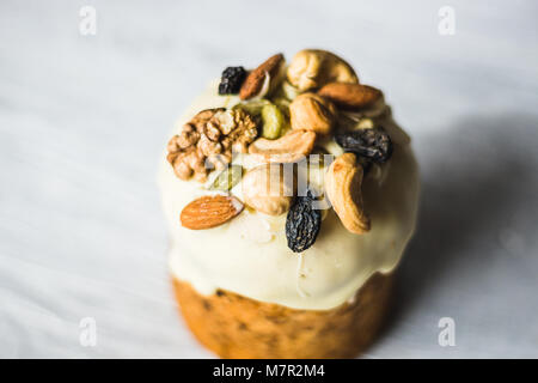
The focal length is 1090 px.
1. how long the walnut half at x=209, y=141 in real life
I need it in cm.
About 3.0 centimetres
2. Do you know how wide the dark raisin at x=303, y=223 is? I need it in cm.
About 1.1 centimetres
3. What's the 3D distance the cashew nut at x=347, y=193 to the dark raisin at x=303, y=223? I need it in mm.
About 17 millimetres
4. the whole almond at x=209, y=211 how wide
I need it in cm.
About 1.0 centimetres
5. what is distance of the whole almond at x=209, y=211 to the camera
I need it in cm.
About 35.2 centimetres
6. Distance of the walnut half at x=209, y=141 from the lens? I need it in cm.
About 35.3 centimetres
